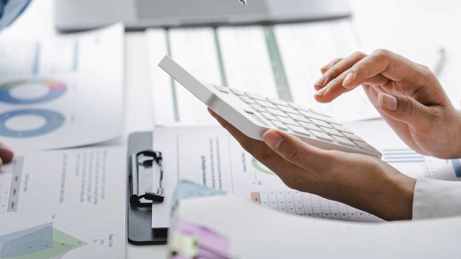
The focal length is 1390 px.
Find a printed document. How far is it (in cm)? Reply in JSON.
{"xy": [270, 192], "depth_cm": 111.8}
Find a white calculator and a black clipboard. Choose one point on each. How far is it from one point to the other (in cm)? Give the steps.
White calculator: at (270, 114), depth: about 109.5 cm
Black clipboard: at (143, 190), depth: about 111.9 cm
Offset across the image: about 11.9 cm
Depth offset = 111.9 - 109.5 = 2.4 cm
Total distance = sqrt(offset across the image^2 + depth offset^2) = sqrt(11.9^2 + 2.4^2) = 12.1 cm
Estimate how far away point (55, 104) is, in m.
1.280
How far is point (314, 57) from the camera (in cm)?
135.4
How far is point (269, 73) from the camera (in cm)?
132.6
